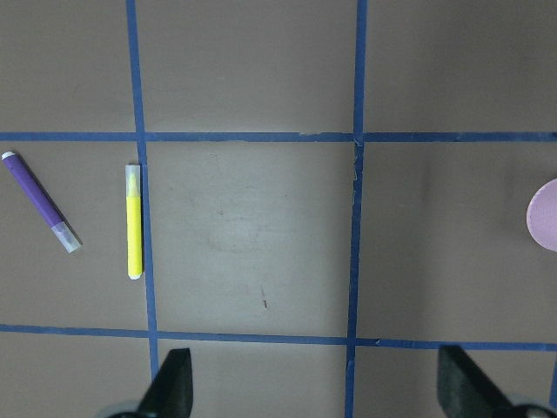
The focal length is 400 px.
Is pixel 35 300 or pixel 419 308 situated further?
pixel 35 300

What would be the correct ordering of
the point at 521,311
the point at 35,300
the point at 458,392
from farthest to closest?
the point at 35,300
the point at 521,311
the point at 458,392

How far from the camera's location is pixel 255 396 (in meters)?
0.503

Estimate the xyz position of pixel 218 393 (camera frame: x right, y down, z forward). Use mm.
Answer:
(-78, 229, 505)

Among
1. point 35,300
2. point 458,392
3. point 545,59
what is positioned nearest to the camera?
point 458,392

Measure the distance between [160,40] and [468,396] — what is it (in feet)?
1.402

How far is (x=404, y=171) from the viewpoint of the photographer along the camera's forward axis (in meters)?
0.436

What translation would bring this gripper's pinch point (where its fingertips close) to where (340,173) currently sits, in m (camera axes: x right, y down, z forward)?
(0.053, -0.098, 0.281)

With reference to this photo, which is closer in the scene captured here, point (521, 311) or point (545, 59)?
point (545, 59)

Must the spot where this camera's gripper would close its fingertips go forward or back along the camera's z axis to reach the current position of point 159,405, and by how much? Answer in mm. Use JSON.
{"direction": "back", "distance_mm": 51}

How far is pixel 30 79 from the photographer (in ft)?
1.459

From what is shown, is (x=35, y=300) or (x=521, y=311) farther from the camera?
(x=35, y=300)

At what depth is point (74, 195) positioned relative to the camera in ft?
1.533

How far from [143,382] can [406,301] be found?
0.341 metres

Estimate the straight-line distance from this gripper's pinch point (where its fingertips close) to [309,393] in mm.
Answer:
376

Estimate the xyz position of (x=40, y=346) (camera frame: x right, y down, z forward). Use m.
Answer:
(-0.305, 0.172, 0.510)

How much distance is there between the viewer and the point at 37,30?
1.422ft

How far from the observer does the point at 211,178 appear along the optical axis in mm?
452

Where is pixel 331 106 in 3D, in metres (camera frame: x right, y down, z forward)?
(0.053, -0.110, 0.428)

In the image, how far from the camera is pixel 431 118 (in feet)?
1.389

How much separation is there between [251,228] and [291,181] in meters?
0.071

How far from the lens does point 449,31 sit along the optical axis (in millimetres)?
405

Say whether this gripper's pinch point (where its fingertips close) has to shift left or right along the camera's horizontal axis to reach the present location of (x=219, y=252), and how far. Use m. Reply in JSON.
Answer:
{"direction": "left", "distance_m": 0.083}

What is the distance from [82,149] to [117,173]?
4.7 centimetres

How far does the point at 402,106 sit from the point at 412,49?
0.188 ft

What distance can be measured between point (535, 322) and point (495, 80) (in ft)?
0.901

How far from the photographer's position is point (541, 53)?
403 millimetres
